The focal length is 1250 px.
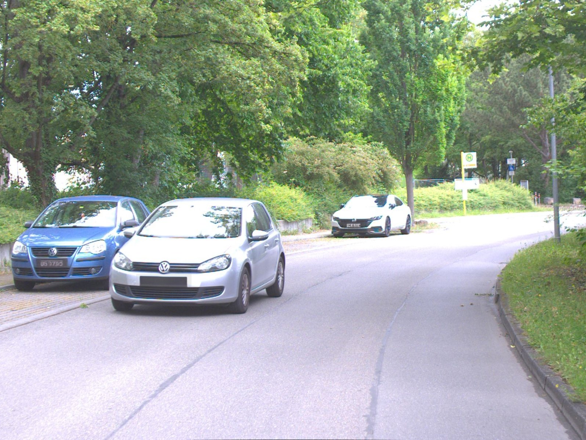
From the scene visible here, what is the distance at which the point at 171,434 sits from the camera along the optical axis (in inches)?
321

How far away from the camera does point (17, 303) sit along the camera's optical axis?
56.8 feet

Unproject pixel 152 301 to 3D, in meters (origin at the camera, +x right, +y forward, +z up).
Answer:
(-1.80, 16.08, -1.04)

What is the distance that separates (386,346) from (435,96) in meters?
34.4

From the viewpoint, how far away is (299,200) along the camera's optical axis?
43.5 metres

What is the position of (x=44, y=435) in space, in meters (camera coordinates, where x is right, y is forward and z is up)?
(-1.62, 8.16, -1.39)

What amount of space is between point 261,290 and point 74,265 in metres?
3.61

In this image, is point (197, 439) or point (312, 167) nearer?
point (197, 439)

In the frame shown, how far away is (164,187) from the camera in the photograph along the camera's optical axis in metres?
37.8

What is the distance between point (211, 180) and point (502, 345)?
3061 centimetres

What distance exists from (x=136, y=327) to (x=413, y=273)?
1071cm

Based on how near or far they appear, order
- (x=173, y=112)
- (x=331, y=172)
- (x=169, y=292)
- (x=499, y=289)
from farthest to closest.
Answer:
(x=331, y=172)
(x=173, y=112)
(x=499, y=289)
(x=169, y=292)

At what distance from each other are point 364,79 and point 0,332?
2676cm

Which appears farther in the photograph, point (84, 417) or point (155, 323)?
point (155, 323)

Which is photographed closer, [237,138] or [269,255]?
[269,255]

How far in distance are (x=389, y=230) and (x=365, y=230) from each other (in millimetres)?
799

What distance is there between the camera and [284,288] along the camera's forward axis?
62.0 feet

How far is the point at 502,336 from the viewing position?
13963 mm

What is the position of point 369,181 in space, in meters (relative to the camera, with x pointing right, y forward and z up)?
(3.16, 51.61, 1.58)

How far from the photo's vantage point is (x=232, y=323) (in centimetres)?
1516

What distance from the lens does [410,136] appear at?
47.1 metres

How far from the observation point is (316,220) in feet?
144

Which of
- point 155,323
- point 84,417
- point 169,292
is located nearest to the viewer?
point 84,417
